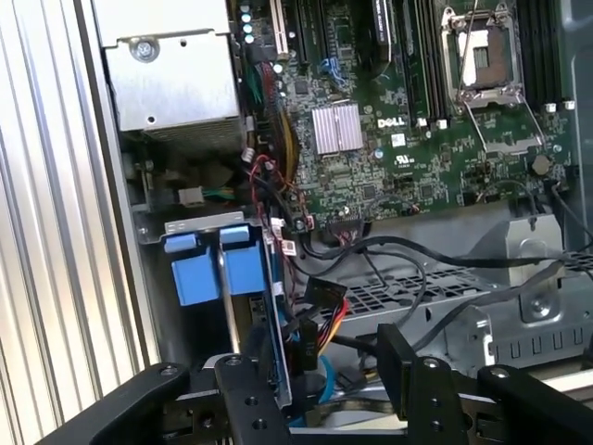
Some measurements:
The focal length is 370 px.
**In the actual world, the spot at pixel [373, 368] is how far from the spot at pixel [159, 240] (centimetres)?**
17.6 cm

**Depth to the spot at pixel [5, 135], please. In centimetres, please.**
33.5 cm

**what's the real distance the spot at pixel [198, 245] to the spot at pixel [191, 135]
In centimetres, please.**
6.8 cm

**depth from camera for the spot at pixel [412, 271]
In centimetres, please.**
37.5 cm

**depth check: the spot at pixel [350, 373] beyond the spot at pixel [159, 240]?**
yep

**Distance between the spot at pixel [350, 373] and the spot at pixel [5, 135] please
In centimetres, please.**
37.1 cm

